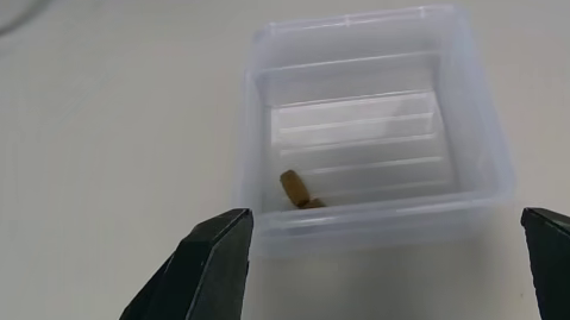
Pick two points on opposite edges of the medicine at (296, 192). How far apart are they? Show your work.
Actual span ≈ 1.8 cm
Endpoints: (286, 172), (304, 207)
Apparent span = √((304 − 286)² + (207 − 172)²) = 39 px
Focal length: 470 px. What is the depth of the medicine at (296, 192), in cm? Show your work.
Depth = focal length × actual span ÷ apparent span = 470 × 1.8 ÷ 39 = 21.7 cm
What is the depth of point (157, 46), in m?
0.287
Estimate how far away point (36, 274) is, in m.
0.211
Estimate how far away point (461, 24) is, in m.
0.254
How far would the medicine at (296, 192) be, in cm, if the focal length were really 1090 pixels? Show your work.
Depth = focal length × actual span ÷ apparent span = 1090 × 1.8 ÷ 39 = 50.3 cm
